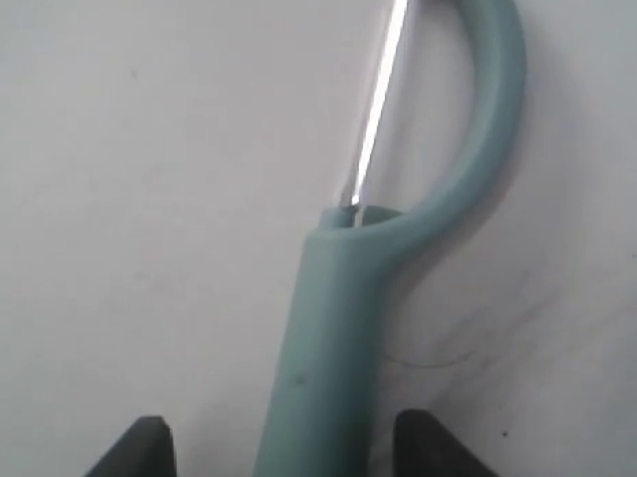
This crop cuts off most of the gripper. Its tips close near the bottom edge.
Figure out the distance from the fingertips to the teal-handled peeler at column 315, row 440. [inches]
approximately 0.4 in
